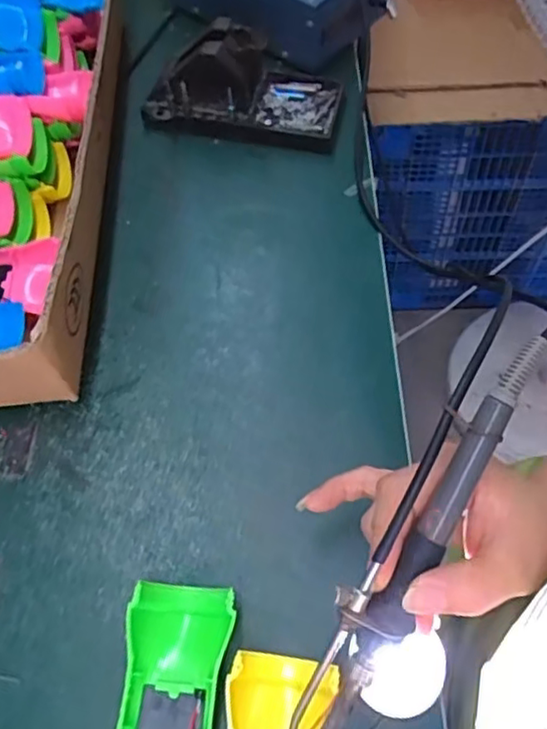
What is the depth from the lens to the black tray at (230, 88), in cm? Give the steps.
Edge pixels: (156, 82), (342, 109)
Real size across the line of sight ≈ 15.2 cm
Size in the image = √((342 - 156)² + (109 - 82)²) = 188 px
Focal length ≈ 610 px
Depth = focal length · real size / size in the image = 610 · 15.2 / 188 = 49.3 cm
